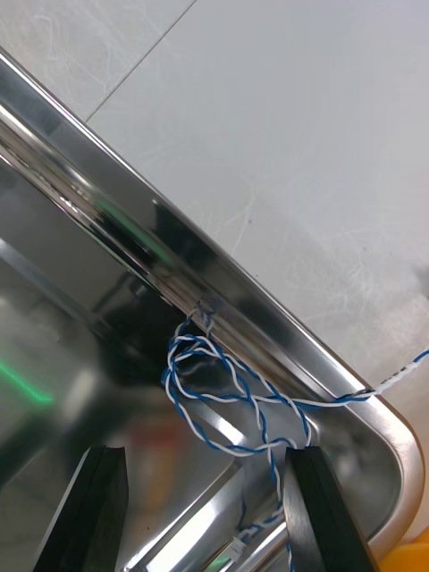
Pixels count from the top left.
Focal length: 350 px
the metal tray at x=268, y=313 z-depth = 116 millimetres
camera-to-point at x=239, y=357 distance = 147 millimetres
camera range to the point at x=242, y=365 = 149 millimetres
